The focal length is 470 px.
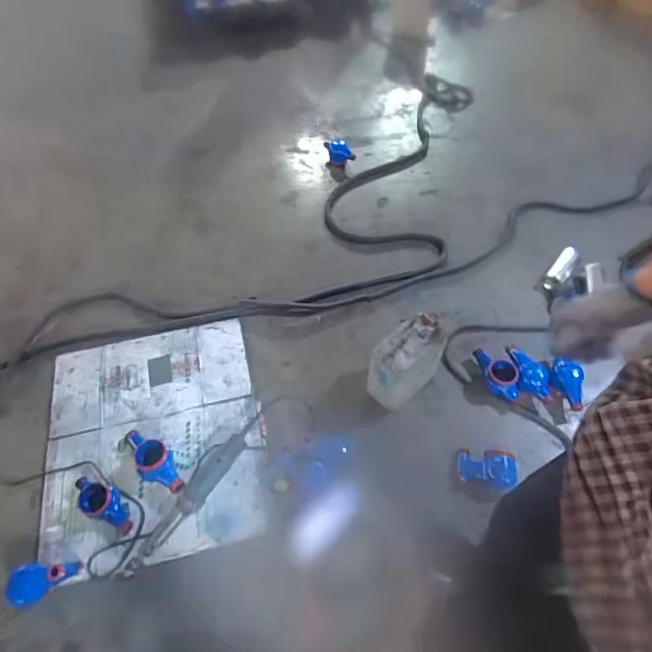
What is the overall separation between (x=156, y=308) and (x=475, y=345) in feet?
3.249

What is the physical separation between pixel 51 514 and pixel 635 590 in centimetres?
119.2

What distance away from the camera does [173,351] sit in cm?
138.9

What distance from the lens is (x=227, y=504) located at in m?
1.153

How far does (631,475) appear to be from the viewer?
48.4cm

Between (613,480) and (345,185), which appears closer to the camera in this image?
(613,480)

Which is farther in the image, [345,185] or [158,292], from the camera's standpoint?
[345,185]

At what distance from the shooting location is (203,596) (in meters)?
1.084

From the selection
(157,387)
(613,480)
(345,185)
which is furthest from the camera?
(345,185)

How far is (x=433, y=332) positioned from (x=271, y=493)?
1.882 feet

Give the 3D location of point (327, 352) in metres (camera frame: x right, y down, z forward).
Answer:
(0.003, 0.080, 1.390)

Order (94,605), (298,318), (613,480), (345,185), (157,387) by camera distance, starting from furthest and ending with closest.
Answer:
(345,185)
(298,318)
(157,387)
(94,605)
(613,480)

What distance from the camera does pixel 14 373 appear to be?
1.340 meters

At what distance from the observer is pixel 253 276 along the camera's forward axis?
1577 mm

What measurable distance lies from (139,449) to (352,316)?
2.336 ft

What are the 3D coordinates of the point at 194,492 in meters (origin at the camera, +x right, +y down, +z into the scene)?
(-0.327, 0.414, 1.155)

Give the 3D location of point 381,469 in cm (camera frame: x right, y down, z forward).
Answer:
(14.4, 37.3, 122.6)

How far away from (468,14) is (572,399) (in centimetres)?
196.6

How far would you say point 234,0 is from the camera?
225.0cm

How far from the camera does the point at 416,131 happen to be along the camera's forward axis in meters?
1.806

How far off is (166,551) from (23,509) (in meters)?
0.390

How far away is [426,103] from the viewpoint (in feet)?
6.112

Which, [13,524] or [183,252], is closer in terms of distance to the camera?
[13,524]
